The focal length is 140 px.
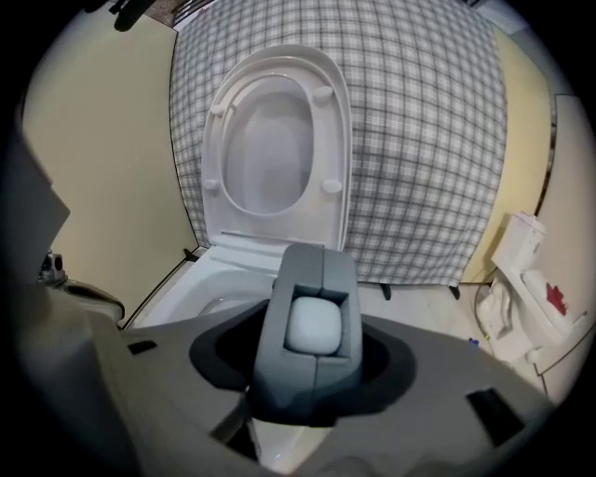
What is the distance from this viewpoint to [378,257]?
2.128ft

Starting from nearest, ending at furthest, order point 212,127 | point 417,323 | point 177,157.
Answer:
point 212,127, point 417,323, point 177,157

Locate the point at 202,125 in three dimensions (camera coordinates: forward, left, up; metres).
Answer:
(0.535, 0.498, 0.581)

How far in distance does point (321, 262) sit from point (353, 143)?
536 millimetres

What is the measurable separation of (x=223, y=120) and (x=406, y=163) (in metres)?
0.611

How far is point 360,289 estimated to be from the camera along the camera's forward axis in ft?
2.502

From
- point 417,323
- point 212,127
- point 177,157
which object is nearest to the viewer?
point 212,127

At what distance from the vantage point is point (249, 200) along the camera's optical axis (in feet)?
1.246

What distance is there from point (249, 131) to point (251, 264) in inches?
13.59

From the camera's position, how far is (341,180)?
261 millimetres

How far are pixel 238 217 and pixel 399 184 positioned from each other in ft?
1.926

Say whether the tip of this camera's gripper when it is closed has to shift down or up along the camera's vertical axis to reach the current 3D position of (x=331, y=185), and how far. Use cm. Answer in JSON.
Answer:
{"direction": "up", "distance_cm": 15.3}

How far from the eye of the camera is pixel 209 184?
1.040 feet

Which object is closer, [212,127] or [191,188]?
[212,127]

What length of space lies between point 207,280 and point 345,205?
1.211ft

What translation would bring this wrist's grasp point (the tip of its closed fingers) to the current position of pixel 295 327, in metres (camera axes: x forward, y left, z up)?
(-0.051, -0.006, 0.013)

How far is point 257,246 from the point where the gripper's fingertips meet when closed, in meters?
0.270

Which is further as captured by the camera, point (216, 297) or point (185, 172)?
point (185, 172)

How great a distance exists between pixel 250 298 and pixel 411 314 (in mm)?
811

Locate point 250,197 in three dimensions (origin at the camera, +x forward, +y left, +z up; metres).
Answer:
(0.377, 0.134, 0.108)

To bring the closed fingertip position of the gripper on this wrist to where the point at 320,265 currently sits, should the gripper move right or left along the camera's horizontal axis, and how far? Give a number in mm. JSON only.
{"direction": "right", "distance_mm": 19}

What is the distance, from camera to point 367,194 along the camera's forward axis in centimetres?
51.8

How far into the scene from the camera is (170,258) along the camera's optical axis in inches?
31.45

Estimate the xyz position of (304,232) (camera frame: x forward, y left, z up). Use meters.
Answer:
(0.333, -0.017, 0.010)

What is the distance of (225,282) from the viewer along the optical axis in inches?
13.29

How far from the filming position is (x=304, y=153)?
0.308m

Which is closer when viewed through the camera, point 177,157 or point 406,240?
point 406,240
